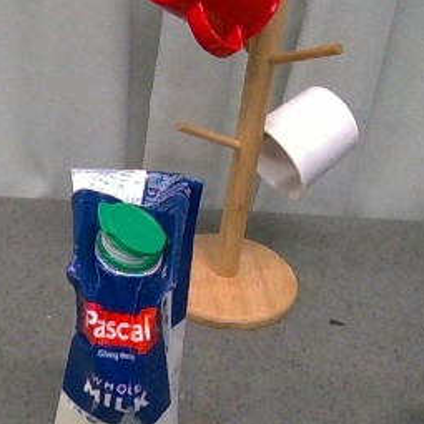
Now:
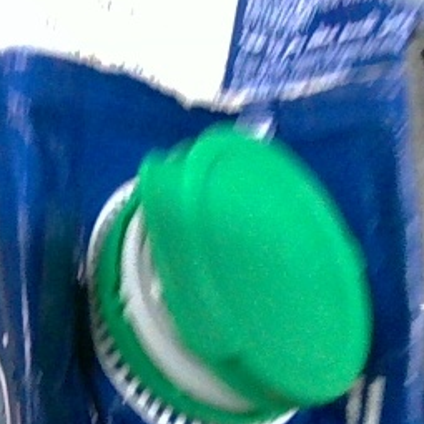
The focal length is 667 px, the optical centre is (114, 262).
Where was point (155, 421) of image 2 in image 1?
moved
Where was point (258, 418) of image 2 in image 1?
moved
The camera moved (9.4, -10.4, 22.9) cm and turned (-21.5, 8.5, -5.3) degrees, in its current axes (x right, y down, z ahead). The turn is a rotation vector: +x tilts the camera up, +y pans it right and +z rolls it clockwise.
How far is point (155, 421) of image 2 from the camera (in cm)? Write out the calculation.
In image 1: it moved, so can't triangulate
Estimated depth ≈ 6.8 cm
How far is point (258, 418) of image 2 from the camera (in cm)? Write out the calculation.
In image 1: it moved, so can't triangulate
Estimated depth ≈ 6.9 cm
